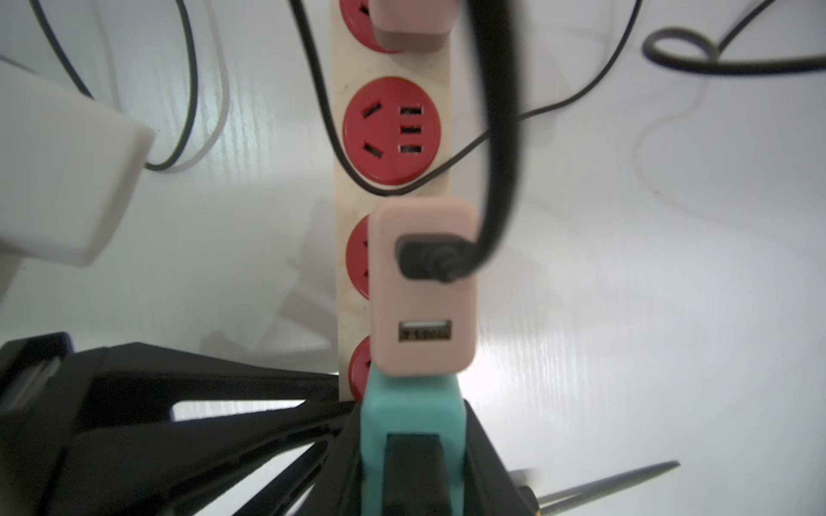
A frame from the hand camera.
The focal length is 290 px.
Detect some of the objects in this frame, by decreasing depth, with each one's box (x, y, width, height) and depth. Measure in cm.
- beige power strip: [330, 0, 121, 399]; 8.6 cm
- pink USB charger: [370, 0, 89, 52]; 7.3 cm

